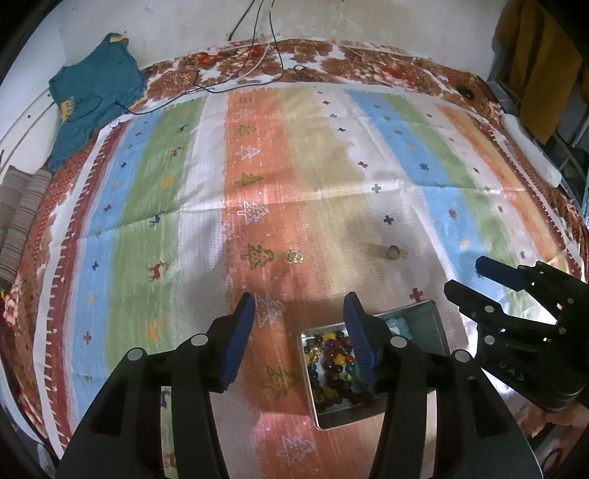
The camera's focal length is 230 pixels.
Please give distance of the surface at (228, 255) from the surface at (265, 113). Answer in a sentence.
They're about 13.0 inches apart.
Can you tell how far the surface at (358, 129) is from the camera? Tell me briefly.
Estimated at 16.5 inches.
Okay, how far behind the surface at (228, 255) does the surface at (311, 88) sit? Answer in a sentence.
It's 9.2 inches deeper.
